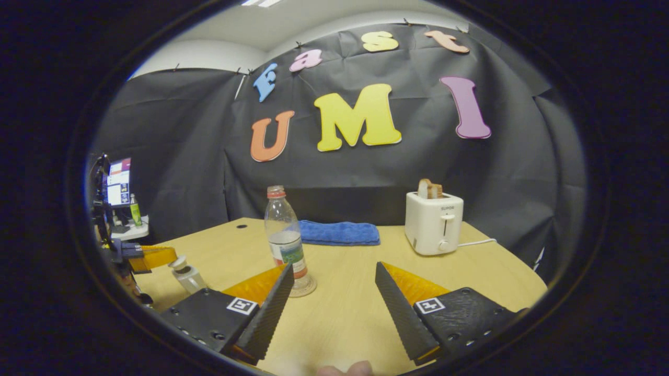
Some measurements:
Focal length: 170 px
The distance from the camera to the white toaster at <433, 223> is 32.8 cm.
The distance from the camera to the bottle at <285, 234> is 25.6 cm.
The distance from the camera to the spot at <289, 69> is 82.4 cm.
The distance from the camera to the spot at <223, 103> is 103.7 cm.
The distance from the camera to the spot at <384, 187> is 59.7 cm.
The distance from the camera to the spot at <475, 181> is 42.6 cm.
